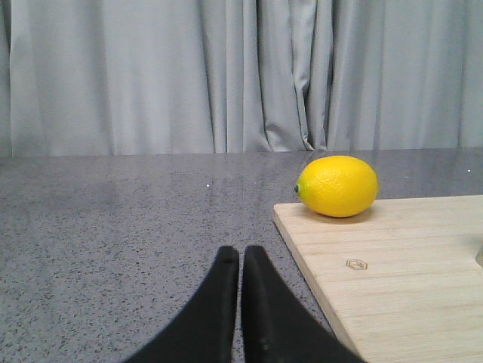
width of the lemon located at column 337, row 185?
It's about 8.5cm across.
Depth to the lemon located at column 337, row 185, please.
Roughly 36.7cm.
